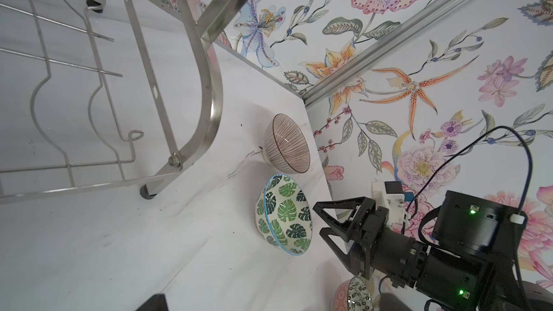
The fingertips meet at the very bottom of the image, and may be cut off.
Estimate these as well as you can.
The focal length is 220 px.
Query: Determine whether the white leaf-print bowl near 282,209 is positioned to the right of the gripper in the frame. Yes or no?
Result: yes
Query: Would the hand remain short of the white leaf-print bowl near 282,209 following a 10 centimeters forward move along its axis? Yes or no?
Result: yes
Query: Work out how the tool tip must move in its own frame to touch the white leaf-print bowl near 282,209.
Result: right by 1.9 centimeters / down by 13.2 centimeters / forward by 27.8 centimeters
